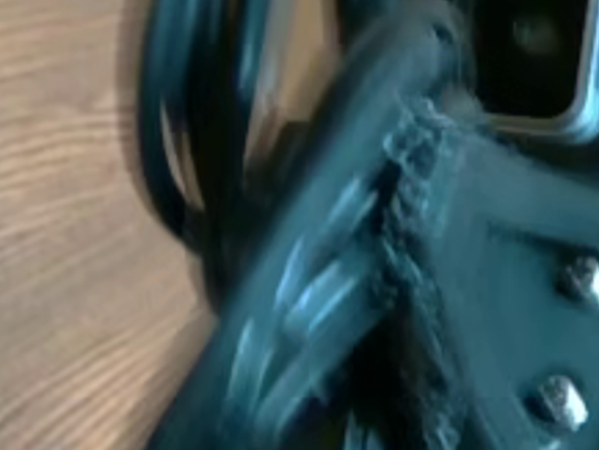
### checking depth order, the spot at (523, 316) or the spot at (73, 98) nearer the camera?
the spot at (523, 316)

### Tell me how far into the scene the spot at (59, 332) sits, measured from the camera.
61.2 centimeters

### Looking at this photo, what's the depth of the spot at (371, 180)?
10.9 centimeters

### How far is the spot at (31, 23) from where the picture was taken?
63.7 centimeters

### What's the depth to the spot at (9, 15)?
62.0 centimeters

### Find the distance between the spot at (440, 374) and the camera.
12.2 centimeters

